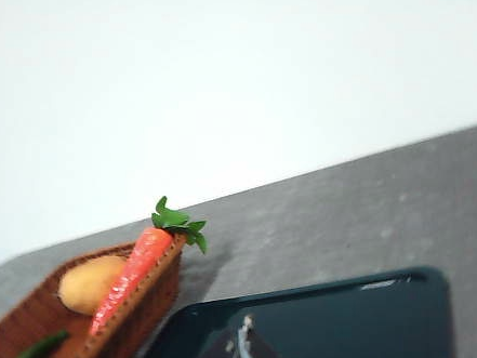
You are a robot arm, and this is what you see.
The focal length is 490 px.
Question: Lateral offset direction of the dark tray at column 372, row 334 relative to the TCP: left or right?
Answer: I'd say right.

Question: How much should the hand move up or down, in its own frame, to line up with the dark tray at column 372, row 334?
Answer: Shift 4.7 inches down.

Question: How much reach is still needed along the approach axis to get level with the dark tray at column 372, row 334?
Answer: I'd say 7.7 inches.

